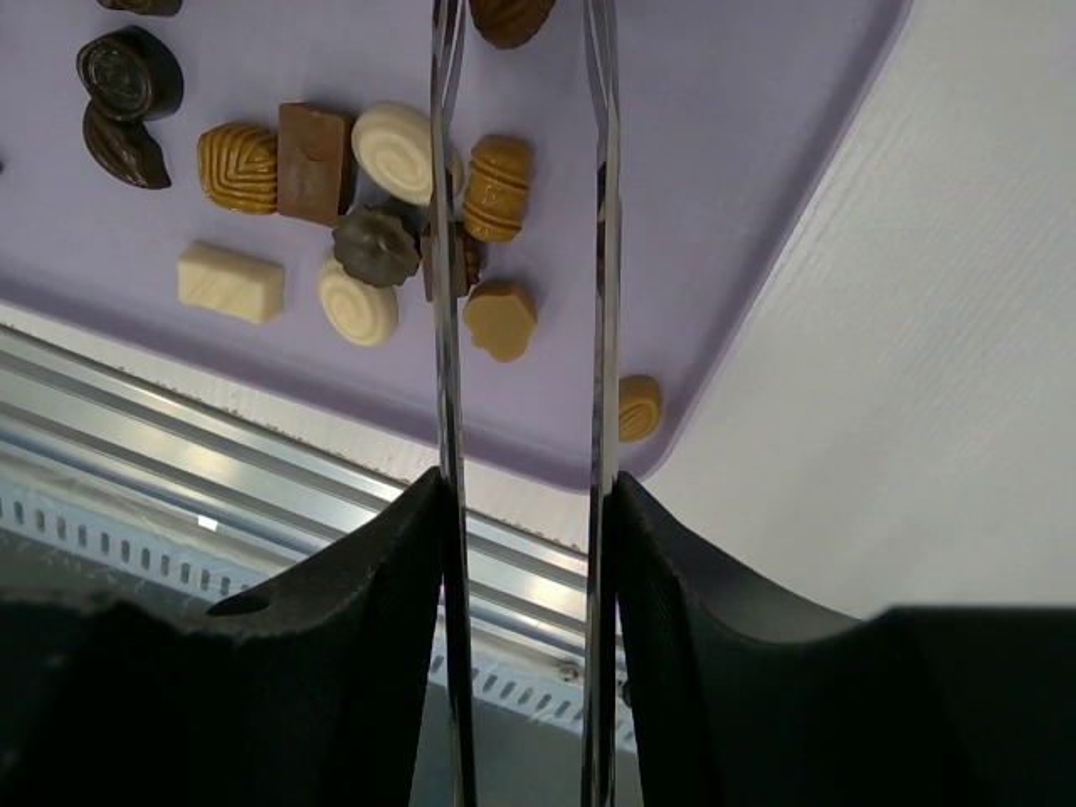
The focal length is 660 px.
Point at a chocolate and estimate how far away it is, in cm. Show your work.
Position in the image: (131, 76)
Endpoints: (93, 96), (171, 57)
Size in pixels = √((171 - 93)² + (96 - 57)²) = 87 px
Actual size ≈ 2.8 cm
Depth = focal length · actual size / size in pixels = 660 · 2.8 / 87 = 21.2 cm
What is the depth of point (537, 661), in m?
0.354
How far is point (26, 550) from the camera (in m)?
0.354
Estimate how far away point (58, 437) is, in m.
0.311
